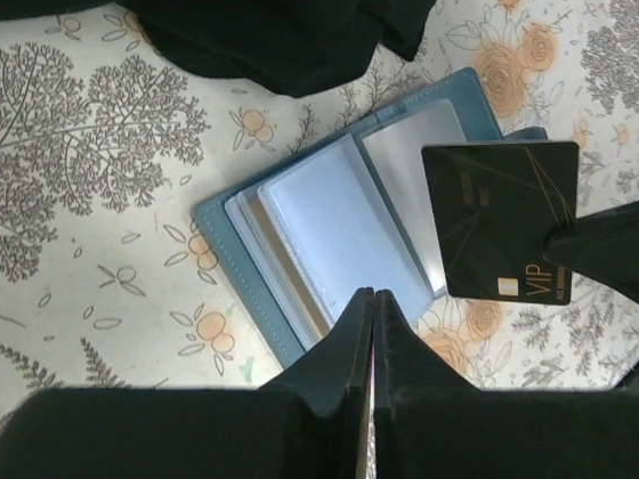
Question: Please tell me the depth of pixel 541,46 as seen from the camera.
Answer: 295 mm

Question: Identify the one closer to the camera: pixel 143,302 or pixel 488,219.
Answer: Pixel 488,219

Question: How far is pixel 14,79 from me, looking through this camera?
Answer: 197 mm

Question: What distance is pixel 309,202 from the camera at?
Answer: 214 mm

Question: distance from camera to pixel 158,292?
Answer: 218 mm

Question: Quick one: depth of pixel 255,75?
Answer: 204 mm

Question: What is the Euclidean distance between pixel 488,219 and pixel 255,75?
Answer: 111 mm

